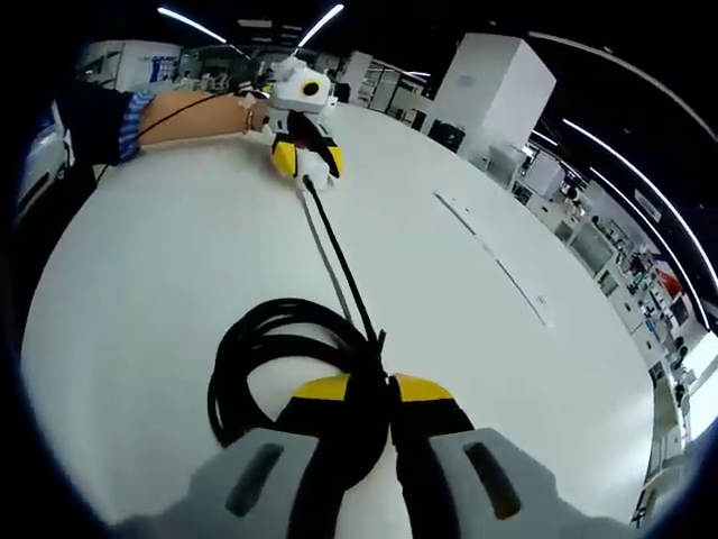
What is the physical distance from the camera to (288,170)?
24.0 cm

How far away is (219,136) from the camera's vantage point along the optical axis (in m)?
0.333

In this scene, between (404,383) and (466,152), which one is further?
(466,152)

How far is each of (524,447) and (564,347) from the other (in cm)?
17.4

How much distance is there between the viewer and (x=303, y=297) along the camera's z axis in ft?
0.515

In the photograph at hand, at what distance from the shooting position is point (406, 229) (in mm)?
271

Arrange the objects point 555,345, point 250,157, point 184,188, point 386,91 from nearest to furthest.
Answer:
1. point 184,188
2. point 555,345
3. point 250,157
4. point 386,91

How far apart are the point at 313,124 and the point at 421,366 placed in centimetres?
32.4

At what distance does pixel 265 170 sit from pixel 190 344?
25.0cm

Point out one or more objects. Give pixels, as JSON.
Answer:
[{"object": "black Type-C cable", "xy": [342, 264]}]

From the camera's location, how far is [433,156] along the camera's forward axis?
2.385 ft

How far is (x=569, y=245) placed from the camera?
1.518 m

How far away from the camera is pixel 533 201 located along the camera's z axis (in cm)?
179.8

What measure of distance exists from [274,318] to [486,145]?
127.05 inches

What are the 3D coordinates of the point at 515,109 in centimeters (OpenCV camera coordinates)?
(187.2, -214.1, 209.4)

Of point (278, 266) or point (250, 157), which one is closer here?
point (278, 266)

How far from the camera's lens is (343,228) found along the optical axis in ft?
0.755

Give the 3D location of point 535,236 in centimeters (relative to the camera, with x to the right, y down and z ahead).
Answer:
(43.0, -9.9, 50.9)
